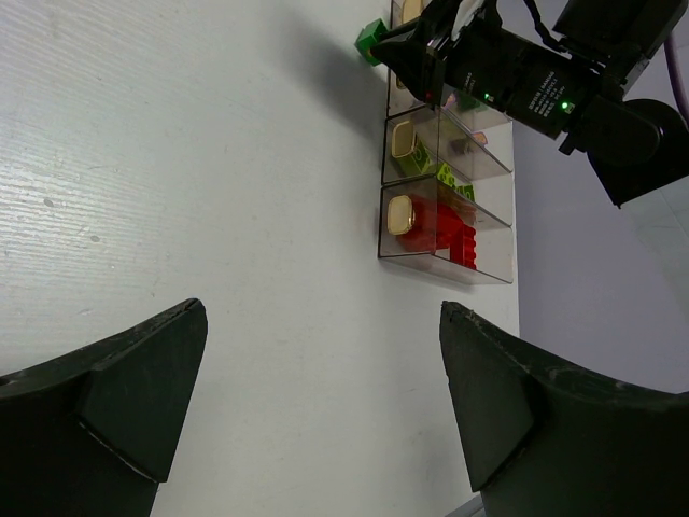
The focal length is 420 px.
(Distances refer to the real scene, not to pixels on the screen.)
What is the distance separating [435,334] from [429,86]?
28.7 centimetres

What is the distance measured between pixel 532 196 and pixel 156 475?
0.836 meters

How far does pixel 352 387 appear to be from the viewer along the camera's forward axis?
1.310ft

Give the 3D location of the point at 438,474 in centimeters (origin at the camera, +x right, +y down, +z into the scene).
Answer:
(12.3, 25.4, 50.4)

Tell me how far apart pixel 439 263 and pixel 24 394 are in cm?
41.5

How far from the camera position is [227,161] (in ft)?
1.027

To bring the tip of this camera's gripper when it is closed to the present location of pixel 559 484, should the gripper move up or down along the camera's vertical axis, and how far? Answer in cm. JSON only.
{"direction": "down", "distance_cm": 2.0}

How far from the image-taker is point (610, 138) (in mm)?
298

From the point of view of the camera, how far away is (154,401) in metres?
0.109

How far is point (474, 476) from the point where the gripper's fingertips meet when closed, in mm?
69

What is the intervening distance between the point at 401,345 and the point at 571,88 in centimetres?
28.7

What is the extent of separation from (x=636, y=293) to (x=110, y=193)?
2.500ft

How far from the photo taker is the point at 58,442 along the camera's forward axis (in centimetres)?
7.2

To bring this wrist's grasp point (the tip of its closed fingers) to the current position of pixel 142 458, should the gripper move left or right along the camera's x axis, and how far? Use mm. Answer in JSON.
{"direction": "left", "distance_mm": 42}

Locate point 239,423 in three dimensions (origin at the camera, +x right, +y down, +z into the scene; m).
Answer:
(-0.070, 0.117, 0.305)

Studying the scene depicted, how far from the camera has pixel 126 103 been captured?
260 mm

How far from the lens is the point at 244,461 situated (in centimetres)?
30.6

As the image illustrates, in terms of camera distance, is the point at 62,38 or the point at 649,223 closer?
the point at 62,38

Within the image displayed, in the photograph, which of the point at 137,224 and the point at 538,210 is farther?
the point at 538,210

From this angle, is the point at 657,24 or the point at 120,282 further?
the point at 657,24

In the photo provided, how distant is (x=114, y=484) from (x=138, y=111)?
23.9cm

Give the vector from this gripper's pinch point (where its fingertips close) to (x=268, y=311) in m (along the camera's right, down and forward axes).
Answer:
(-0.048, 0.022, 0.182)

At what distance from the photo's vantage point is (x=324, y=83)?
0.399m

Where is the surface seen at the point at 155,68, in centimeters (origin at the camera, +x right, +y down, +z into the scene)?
(-11.9, -12.8, 27.5)

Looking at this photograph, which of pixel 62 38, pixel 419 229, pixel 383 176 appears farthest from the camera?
pixel 383 176

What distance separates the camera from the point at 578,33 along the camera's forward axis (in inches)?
11.89

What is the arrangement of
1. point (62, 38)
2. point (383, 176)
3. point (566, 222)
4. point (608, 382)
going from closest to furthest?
point (608, 382) → point (62, 38) → point (383, 176) → point (566, 222)
